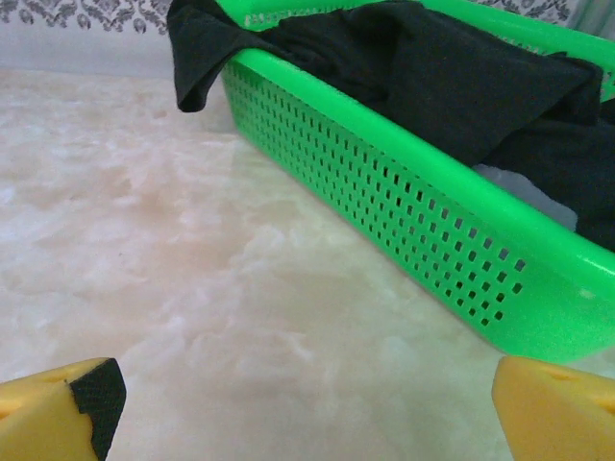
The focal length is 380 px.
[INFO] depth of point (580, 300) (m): 0.132
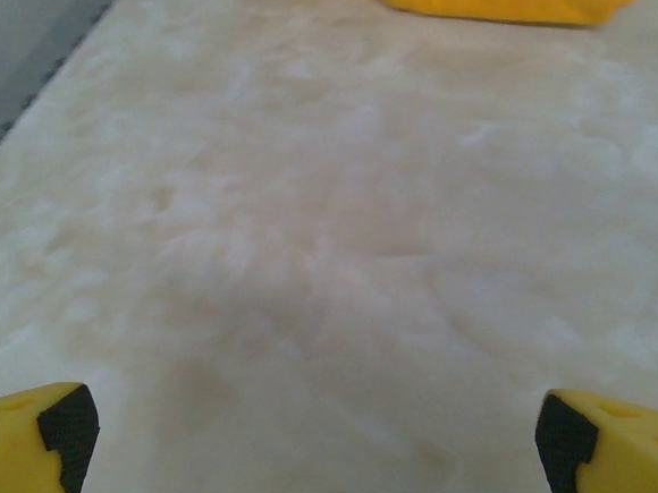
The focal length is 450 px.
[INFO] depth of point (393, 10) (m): 0.227
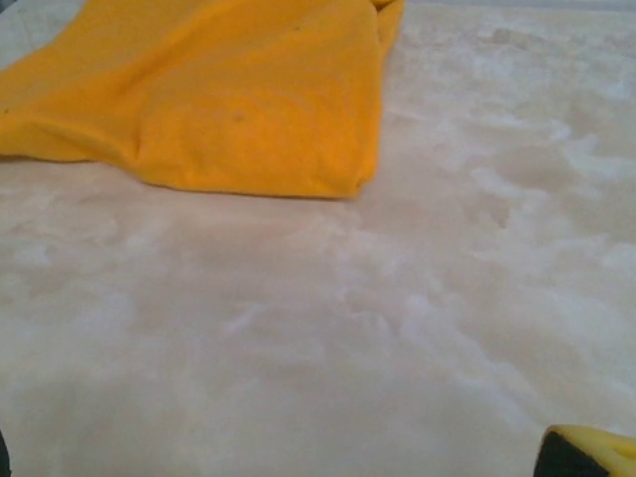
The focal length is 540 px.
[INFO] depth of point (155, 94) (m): 0.231
